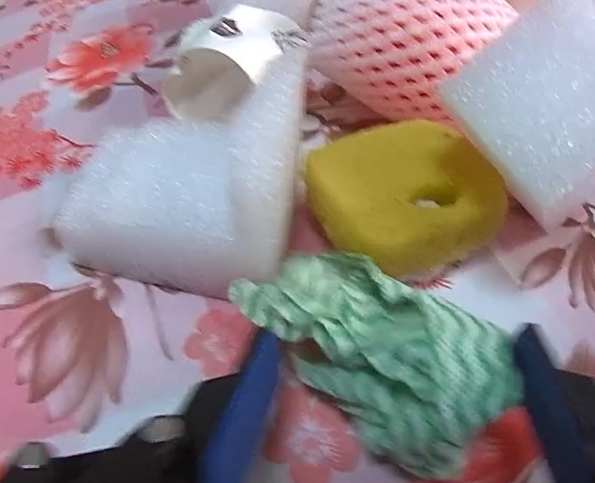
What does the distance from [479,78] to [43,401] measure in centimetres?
17.6

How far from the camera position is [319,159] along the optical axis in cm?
16.4

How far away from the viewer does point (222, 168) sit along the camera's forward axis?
157 mm

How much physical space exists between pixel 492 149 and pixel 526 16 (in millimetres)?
46

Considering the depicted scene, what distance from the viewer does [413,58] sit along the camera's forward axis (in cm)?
17.9

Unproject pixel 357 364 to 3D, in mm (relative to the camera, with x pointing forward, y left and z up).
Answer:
(125, -15, -34)

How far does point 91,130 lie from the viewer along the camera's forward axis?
0.218 metres

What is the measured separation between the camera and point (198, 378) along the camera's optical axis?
14.8 cm

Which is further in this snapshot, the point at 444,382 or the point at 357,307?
the point at 357,307

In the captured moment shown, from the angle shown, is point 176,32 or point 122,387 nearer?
point 122,387

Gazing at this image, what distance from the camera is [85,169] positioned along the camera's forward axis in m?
0.165

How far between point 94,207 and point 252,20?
0.340 feet

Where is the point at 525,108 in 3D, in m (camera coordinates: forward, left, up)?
(0.121, -0.064, 0.039)

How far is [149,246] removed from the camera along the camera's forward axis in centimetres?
15.2

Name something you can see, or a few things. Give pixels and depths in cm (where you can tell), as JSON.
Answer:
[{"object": "green rag", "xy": [391, 351], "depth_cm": 12.0}, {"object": "yellow sponges", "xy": [407, 197], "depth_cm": 15.4}, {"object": "white foam blocks", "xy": [185, 205], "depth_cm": 15.1}, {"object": "big pink net", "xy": [407, 51]}]

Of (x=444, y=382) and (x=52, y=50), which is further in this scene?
(x=52, y=50)

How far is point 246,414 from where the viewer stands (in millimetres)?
97

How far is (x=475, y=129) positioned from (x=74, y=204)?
0.451 ft
